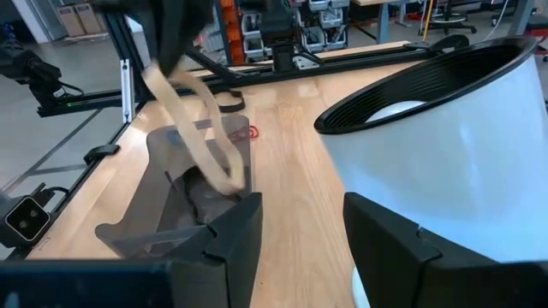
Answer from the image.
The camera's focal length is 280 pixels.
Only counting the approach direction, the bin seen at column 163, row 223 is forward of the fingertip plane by 19 centimetres.
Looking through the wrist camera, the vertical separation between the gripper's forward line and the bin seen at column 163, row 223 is 14 centimetres down.
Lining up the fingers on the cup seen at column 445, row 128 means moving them 5 centimetres to the right and 3 centimetres up.
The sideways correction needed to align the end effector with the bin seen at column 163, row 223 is 15 centimetres to the left.
